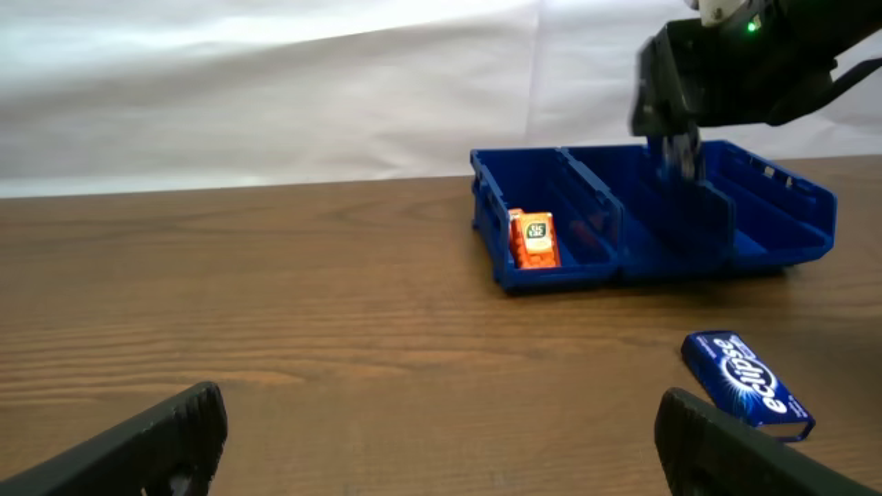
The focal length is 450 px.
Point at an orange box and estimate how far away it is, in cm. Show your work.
Position in the image: (534, 234)
Opposite edges: (510, 239), (556, 239)
Size in pixels = 556 - 510 = 46 px
Physical size ≈ 4.1 cm
Depth = focal length × physical size / size in pixels = 450 × 4.1 / 46 = 40.1 cm
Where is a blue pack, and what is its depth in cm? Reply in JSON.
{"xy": [746, 387], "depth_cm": 27.6}
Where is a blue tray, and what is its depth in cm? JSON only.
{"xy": [749, 222], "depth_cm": 46.7}
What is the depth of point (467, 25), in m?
0.525
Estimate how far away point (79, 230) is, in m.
0.498
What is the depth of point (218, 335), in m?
0.356
